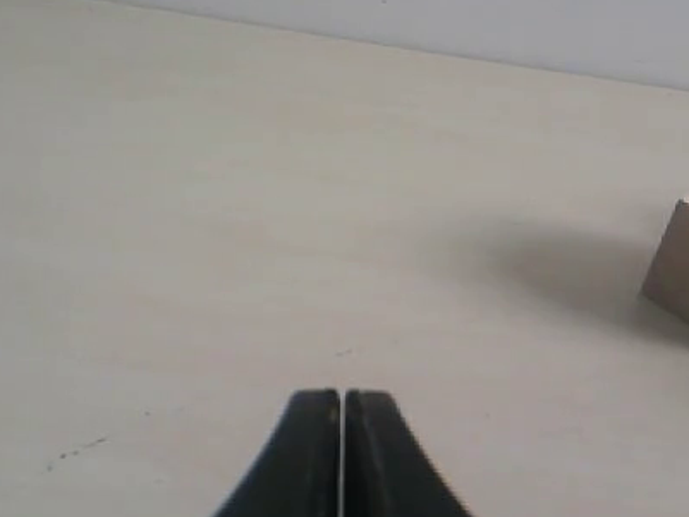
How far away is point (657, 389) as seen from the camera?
1.249 ft

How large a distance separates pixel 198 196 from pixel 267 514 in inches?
15.71

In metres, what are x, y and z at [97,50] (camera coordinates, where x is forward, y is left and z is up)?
(0.605, 0.178, 0.150)

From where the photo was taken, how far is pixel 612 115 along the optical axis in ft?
1.987

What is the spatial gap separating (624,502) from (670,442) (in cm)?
4.2

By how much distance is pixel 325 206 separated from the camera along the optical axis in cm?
47.4

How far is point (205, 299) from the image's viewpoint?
1.317 feet

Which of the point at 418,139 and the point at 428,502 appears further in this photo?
the point at 418,139

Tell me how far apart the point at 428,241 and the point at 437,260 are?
18 mm

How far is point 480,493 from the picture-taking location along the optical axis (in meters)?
0.326

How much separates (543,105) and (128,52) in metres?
0.303

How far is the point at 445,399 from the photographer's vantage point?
364 millimetres

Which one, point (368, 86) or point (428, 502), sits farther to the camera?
point (368, 86)

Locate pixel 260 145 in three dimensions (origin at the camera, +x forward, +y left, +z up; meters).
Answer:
(0.522, 0.052, 0.071)

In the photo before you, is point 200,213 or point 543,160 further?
point 543,160

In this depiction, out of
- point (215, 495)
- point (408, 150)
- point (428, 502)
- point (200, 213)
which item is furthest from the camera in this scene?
point (408, 150)

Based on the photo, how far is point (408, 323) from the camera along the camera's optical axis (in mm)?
401

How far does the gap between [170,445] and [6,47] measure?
15.22 inches

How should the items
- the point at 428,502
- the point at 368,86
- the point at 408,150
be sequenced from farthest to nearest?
the point at 368,86 → the point at 408,150 → the point at 428,502

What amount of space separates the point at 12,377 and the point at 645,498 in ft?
0.843

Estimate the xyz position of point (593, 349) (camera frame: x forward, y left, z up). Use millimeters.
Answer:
(398, -116, -42)

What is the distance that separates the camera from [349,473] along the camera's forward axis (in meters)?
0.094

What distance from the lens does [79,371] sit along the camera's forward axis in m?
0.357
